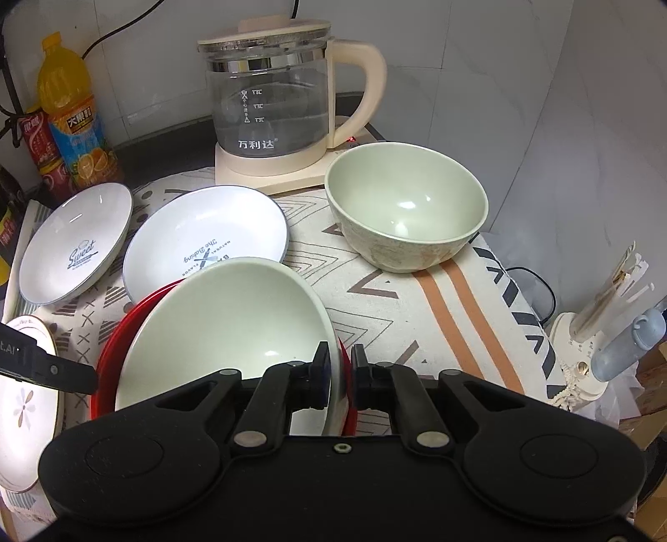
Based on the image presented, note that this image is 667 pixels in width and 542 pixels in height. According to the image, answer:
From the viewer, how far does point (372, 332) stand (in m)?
0.26

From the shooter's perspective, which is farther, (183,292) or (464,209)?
(464,209)

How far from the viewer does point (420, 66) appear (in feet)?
1.51

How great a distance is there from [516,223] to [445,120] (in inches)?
18.53

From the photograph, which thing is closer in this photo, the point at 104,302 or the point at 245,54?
the point at 245,54

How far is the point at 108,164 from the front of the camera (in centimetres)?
33.5

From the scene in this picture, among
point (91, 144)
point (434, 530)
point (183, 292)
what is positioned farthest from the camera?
point (91, 144)

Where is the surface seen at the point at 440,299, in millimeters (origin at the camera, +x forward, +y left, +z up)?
(276, -91, -20)

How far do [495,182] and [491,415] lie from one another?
0.90 meters

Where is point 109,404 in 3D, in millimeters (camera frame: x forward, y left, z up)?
(133, 136, -74)

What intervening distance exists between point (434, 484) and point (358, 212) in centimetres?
29.5

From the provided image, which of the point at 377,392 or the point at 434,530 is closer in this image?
the point at 434,530

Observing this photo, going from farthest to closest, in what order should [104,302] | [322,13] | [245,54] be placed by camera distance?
1. [322,13]
2. [104,302]
3. [245,54]

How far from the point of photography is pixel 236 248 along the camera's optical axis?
30.2cm

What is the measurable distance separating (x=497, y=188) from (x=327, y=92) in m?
0.72

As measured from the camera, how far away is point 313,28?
0.746ft

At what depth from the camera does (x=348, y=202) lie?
30.8 cm

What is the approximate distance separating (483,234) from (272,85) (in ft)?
2.79

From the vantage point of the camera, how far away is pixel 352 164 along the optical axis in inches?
11.63

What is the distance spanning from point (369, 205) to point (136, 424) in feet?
0.99

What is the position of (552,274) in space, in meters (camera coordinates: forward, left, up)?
(0.769, -0.620, 0.009)

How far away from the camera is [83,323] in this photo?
242 millimetres

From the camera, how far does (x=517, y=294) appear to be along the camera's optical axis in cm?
28.2
